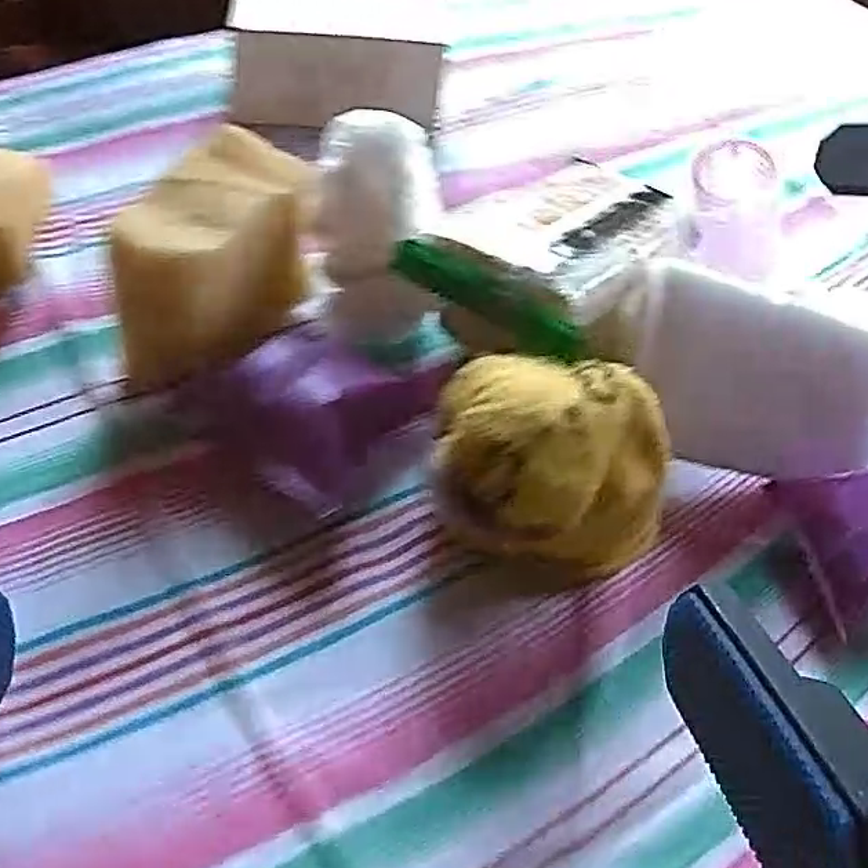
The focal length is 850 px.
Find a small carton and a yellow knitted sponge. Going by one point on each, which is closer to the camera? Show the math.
Small carton: pixel (313, 54), depth: about 36.3 cm
Yellow knitted sponge: pixel (551, 460), depth: about 18.7 cm
Comparison: 18.7 < 36.3
Closer to the camera: yellow knitted sponge
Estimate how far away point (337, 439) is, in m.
0.230
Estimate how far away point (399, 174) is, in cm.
26.4
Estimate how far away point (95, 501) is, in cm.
23.3
